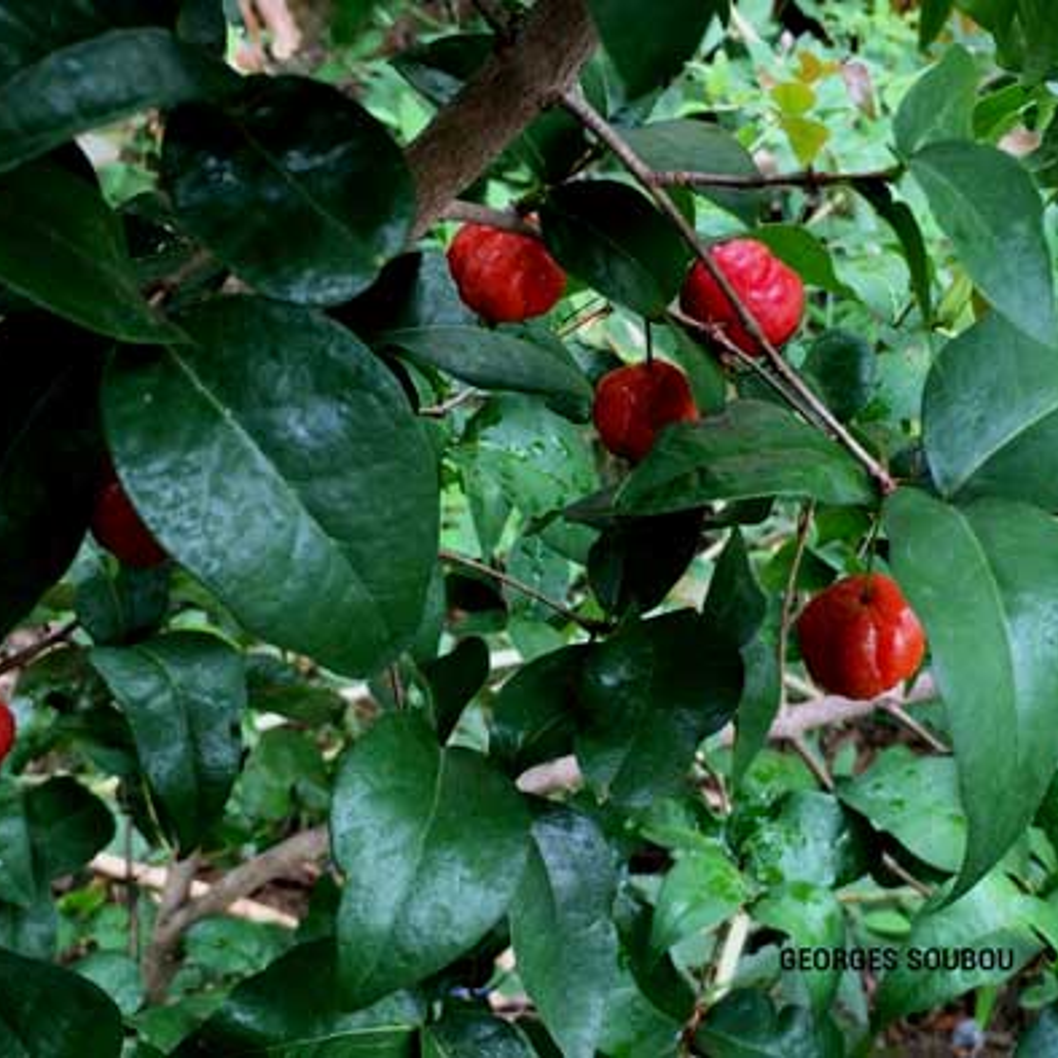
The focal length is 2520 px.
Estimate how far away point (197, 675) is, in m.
0.527
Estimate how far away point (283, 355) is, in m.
0.370
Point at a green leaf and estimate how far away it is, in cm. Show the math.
Location: (1002, 645)
Edge pixels: (986, 506), (1002, 855)
Span in pixels = √((1002 − 986)² + (855 − 506)²) = 349 px
Actual span ≈ 5.1 cm
Distance = focal length × actual span / span in pixels = 2520 × 5.1 / 349 = 36.8 cm
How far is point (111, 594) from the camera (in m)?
0.543
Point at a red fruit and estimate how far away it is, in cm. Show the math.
Location: (860, 637)
Edge pixels: (798, 648), (919, 627)
Span in pixels = √((919 − 798)² + (648 − 627)²) = 123 px
Actual span ≈ 2.3 cm
Distance = focal length × actual span / span in pixels = 2520 × 2.3 / 123 = 47.1 cm
